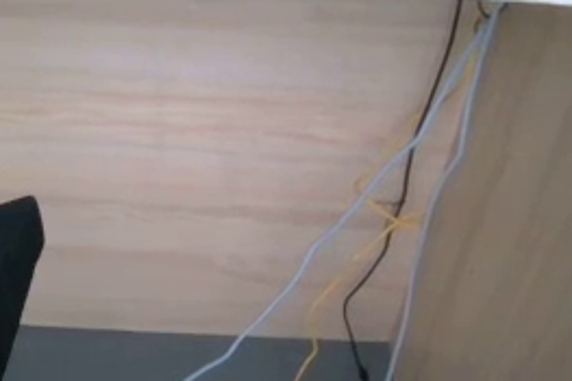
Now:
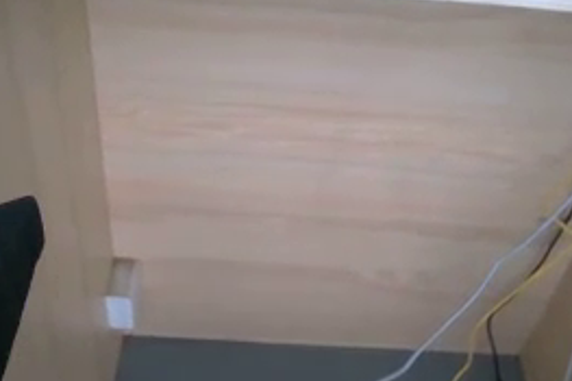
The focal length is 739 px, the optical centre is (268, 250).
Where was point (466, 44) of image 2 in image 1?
[259, 25]
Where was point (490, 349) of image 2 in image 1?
[347, 336]
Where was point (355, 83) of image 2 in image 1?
[159, 66]
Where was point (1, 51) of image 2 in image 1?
out of view
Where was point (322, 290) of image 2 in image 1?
[177, 277]
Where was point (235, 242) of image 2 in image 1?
[80, 229]
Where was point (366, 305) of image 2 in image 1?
[224, 293]
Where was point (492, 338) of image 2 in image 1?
[349, 325]
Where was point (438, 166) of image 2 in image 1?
[261, 150]
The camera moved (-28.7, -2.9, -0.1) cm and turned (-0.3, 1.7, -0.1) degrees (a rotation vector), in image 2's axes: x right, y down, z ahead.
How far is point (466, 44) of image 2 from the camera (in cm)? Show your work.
Match in image 1: (259, 25)
Lens distortion: small
Corrected for the turn = (259, 25) rotated by (0.3, -1.7, 0.1) degrees = (237, 21)
Parallax in x = 237 − 466 = -229 px
Pixels from centre = 237 − 268 = -31 px
Depth = (focal length × move right − pixels from centre × move ahead) ÷ parallax = (739 × (-28.7) − (-31) × (-0.1)) ÷ (-229) = (-21209.3 − 3.1) ÷ (-229) = -21212.4 ÷ (-229) = 92.6 cm
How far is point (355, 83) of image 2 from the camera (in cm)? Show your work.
Match in image 1: (159, 66)
Lens distortion: small
Corrected for the turn = (159, 66) rotated by (0.3, -1.7, 0.1) degrees = (137, 61)
Parallax in x = 137 − 355 = -218 px
Pixels from centre = 137 − 268 = -131 px
Depth = (focal length × move right − pixels from centre × move ahead) ÷ parallax = (739 × (-28.7) − (-131) × (-0.1)) ÷ (-218) = (-21209.3 − 13.1) ÷ (-218) = -21222.4 ÷ (-218) = 97.4 cm
